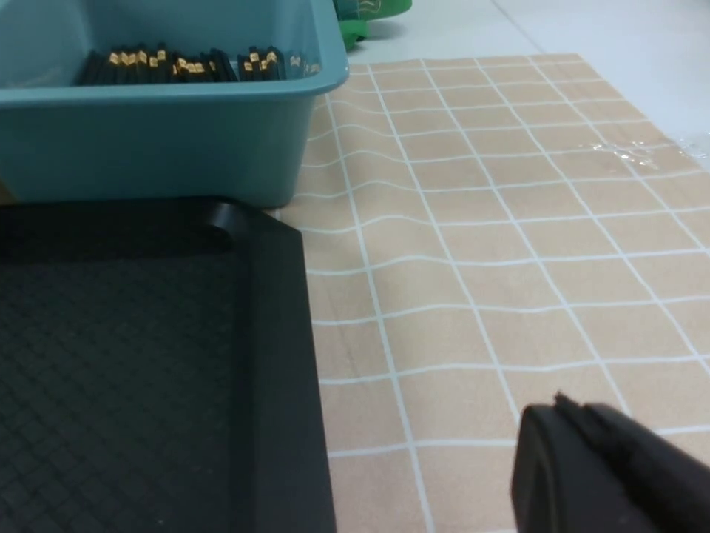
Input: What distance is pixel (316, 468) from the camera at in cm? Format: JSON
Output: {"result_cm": 23.3}
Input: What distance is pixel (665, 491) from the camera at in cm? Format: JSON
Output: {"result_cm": 8.5}
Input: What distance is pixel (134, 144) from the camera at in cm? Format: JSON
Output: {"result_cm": 36.3}
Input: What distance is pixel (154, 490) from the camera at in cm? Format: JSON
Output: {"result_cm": 25.4}
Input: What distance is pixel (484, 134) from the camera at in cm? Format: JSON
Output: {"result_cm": 50.3}
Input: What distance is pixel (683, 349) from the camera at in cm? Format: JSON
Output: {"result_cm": 33.1}
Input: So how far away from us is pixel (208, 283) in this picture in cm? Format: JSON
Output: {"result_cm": 35.5}
